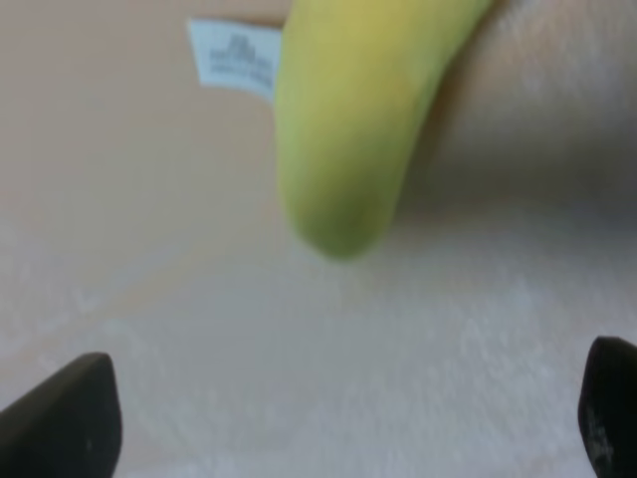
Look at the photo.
To bring the jaws onto the small white tag at column 237, row 55 vertically in the wrist view, the gripper should travel 5.6 cm up.
The lateral move that lines the hand up with the small white tag at column 237, row 55 is 3.0 cm left.
The gripper's remaining advance to be level with the small white tag at column 237, row 55 is 9.6 cm.
